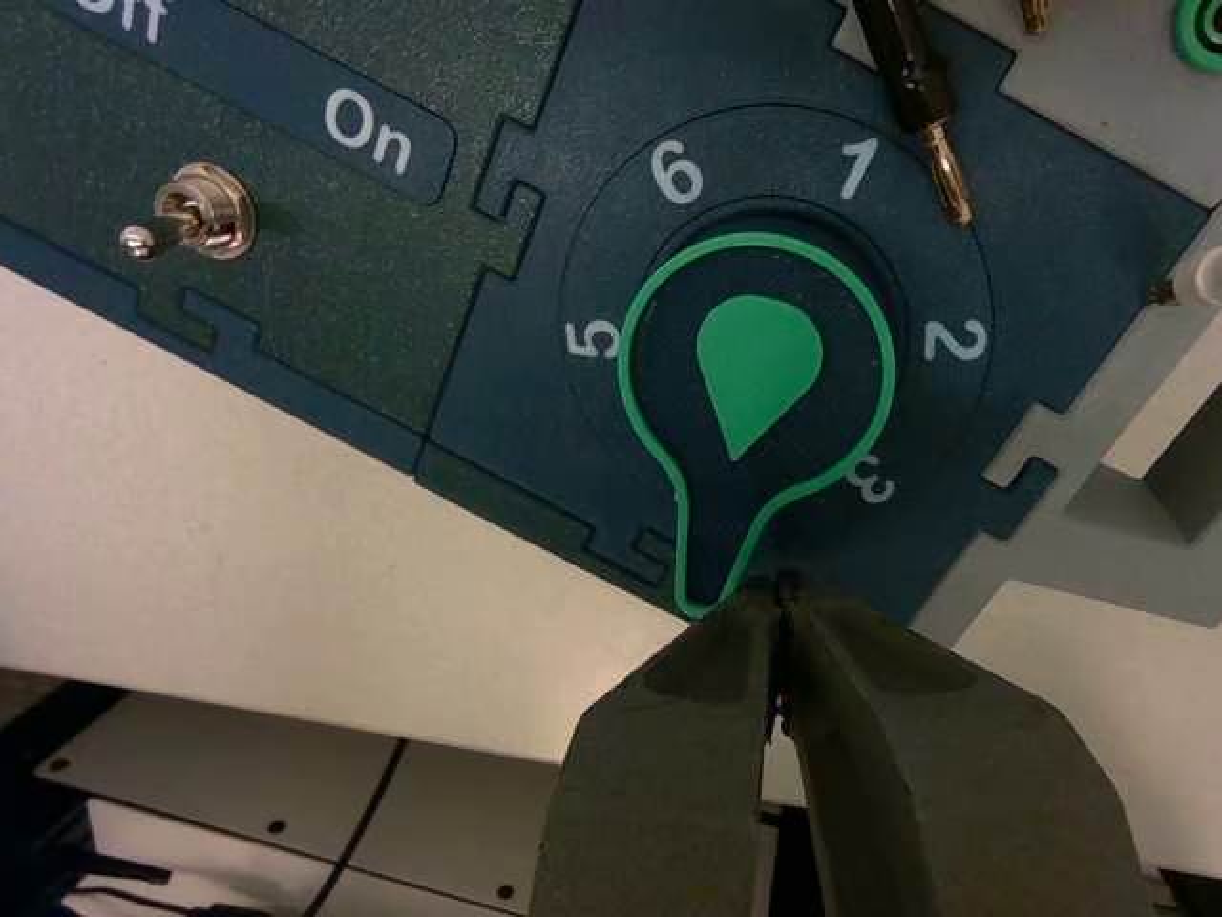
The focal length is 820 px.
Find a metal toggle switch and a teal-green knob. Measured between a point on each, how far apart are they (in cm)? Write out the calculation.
Metal toggle switch: at (189, 214), depth: about 13.9 cm
Teal-green knob: at (758, 392), depth: about 12.2 cm
Difference in the image plane: about 10.3 cm
Depth difference = 13.9 - 12.2 = 1.7 cm
Total distance = sqrt(difference in the image plane^2 + depth difference^2) = sqrt(10.3^2 + 1.7^2) = 10.4 cm
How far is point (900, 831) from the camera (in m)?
0.07
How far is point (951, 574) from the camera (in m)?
0.15
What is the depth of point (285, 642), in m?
0.31
